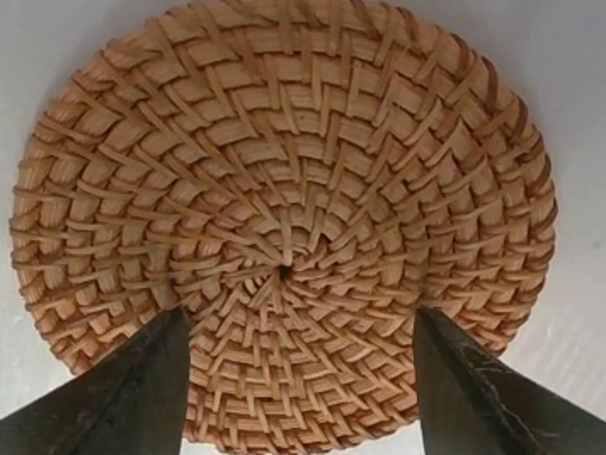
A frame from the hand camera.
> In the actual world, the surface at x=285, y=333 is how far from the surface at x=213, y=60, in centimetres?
5.9 cm
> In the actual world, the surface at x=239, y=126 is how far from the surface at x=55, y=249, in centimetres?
4.4 cm
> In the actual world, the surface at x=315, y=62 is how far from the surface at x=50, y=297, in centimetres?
7.0 cm
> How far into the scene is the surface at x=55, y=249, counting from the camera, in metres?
0.141 m
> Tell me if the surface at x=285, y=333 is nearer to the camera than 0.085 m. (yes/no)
no
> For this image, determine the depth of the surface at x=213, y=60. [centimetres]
12.5 cm
